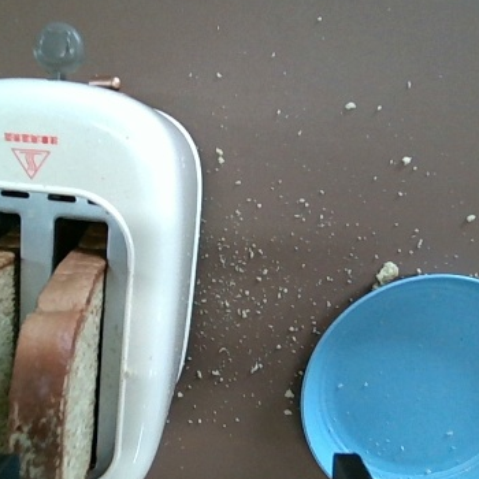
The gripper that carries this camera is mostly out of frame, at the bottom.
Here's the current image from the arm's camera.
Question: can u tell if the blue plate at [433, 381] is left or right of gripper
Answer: From what I can see, right.

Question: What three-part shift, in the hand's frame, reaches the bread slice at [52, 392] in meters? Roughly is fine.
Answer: The bread slice at [52, 392] is 0.04 m to the left, 0.02 m up and 0.02 m forward.

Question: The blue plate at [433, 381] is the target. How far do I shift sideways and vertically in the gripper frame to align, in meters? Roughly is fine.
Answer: The alignment correction needed for the blue plate at [433, 381] in the gripper's frame is 0.19 m to the right and 0.05 m down.

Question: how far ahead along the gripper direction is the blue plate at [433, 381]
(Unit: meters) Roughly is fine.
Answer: It's 0.25 m.

